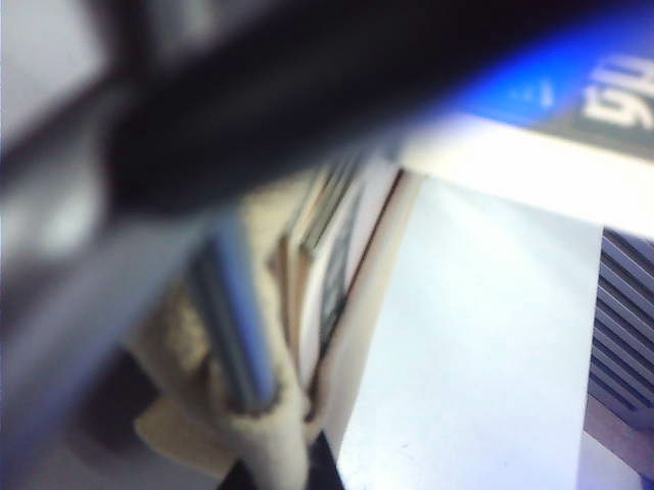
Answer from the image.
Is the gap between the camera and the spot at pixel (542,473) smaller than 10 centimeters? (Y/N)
N
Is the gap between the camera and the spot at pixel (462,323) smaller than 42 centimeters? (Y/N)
Y
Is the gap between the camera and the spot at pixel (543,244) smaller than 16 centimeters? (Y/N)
N
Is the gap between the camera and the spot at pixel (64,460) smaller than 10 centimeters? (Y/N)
N
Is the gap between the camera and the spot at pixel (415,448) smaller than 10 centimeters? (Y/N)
N
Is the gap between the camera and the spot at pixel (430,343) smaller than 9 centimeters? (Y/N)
N
